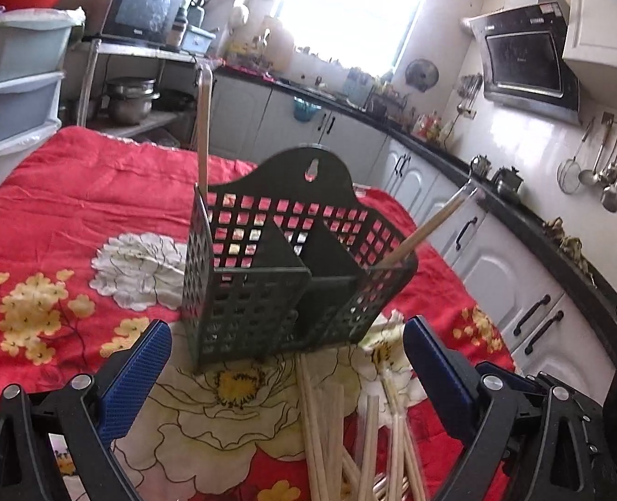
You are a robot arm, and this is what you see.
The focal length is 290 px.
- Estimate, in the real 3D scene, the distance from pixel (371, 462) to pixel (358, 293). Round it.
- They're about 13 cm apart.
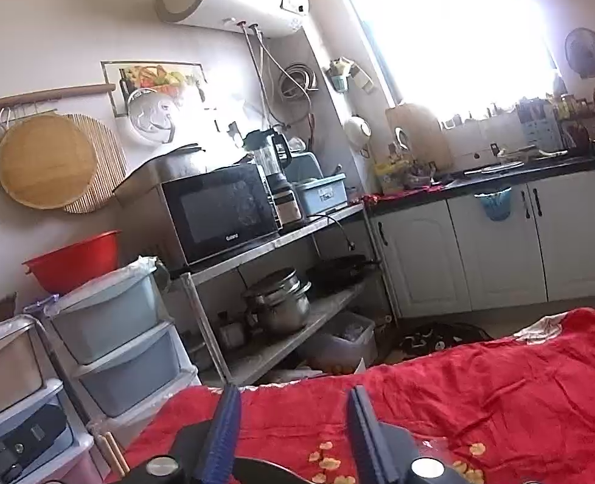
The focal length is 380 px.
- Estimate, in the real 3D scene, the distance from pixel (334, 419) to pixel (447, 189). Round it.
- They're about 147 cm apart.
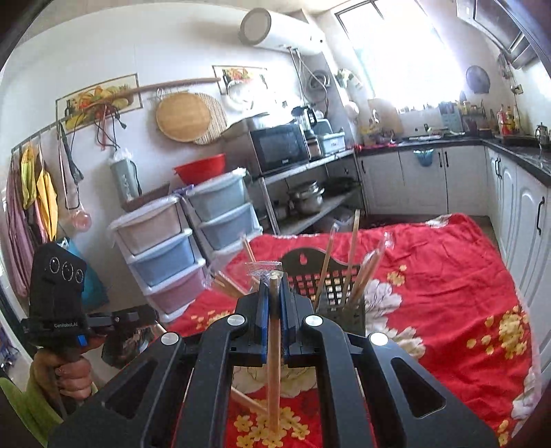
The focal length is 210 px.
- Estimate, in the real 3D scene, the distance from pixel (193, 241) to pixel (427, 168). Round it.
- They're about 180 cm apart.
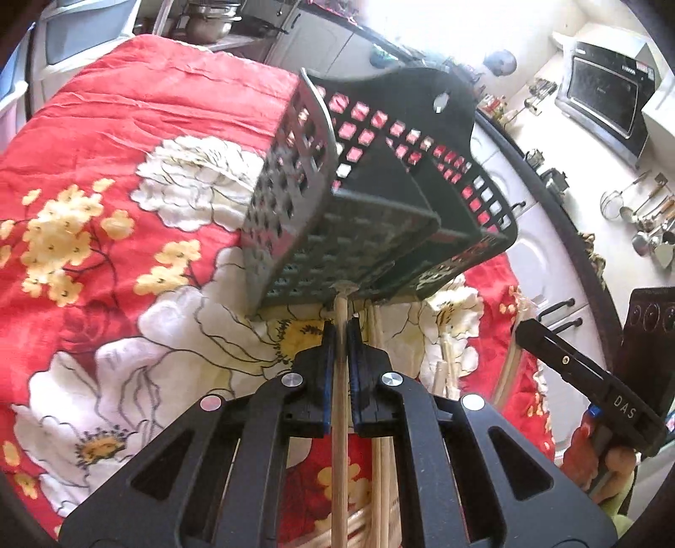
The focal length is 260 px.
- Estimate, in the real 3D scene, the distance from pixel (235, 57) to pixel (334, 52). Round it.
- They're about 139 cm apart.
